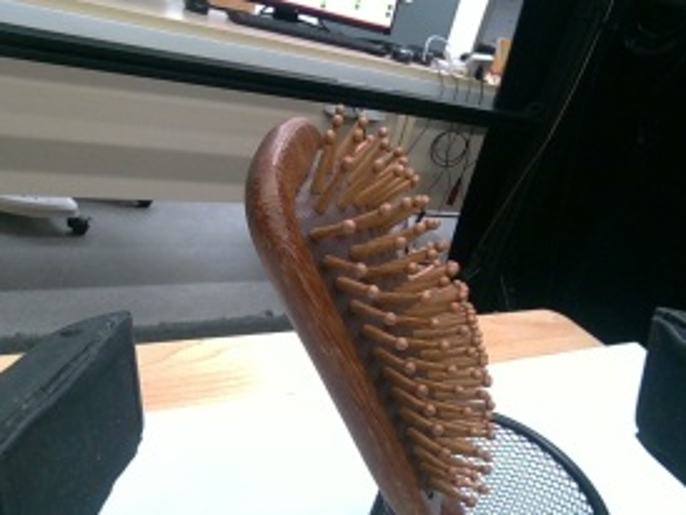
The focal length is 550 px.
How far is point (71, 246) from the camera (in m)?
1.688
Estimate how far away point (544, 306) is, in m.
1.571
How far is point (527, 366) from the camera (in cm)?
47.7
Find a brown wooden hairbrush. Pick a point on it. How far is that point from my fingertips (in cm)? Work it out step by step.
Where the fingertips would meet: at (377, 335), depth ≈ 11.4 cm
Brown wooden hairbrush: at (379, 311), depth ≈ 13.2 cm
Ahead = object depth - fingertip depth = 13.2 - 11.4 = 1.8 cm
Right of the fingertips ≈ 0.2 cm
Down from the fingertips ≈ -0.5 cm
Distance = √(ahead² + right² + down²) = √(1.8² + 0.2² + (-0.5)²) = 1.9 cm
